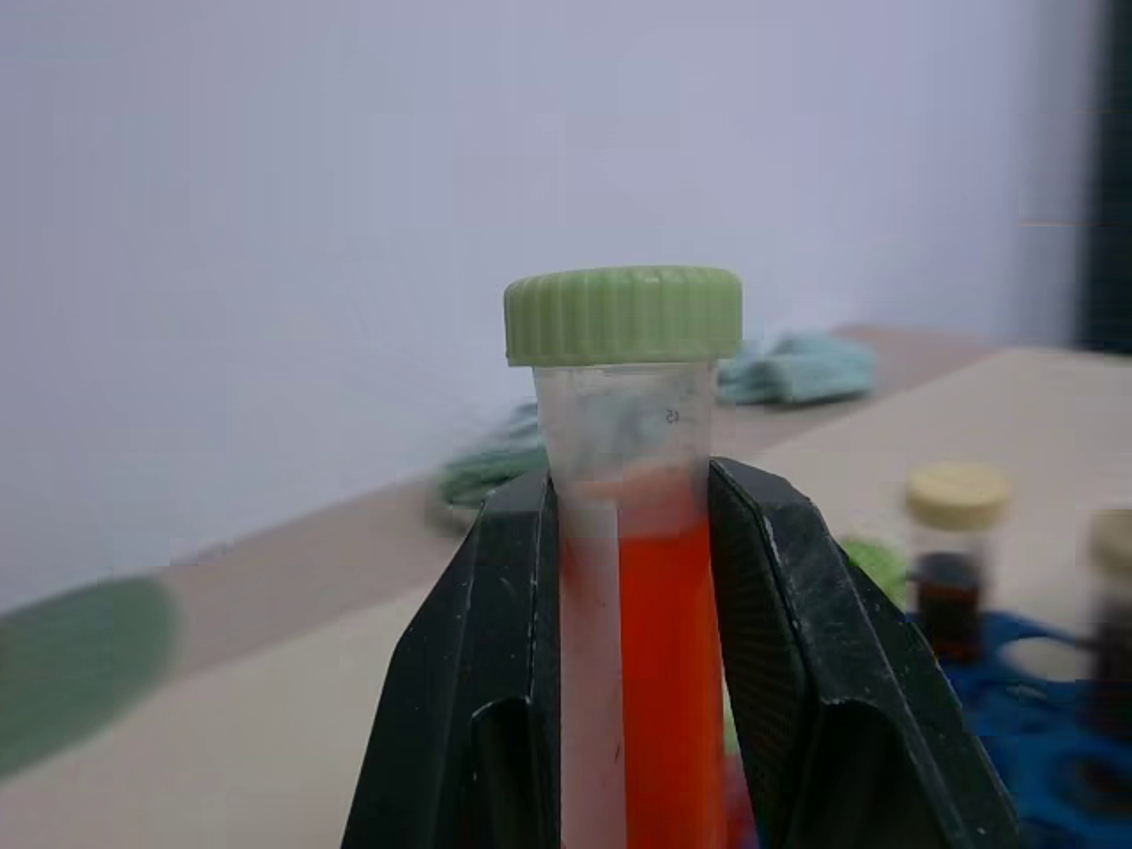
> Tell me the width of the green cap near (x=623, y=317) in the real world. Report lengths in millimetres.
About 11 millimetres, judging by the image.
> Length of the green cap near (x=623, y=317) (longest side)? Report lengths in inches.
I make the green cap near (x=623, y=317) about 1.2 inches.
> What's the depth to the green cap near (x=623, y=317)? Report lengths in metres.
I'd say 0.084 metres.
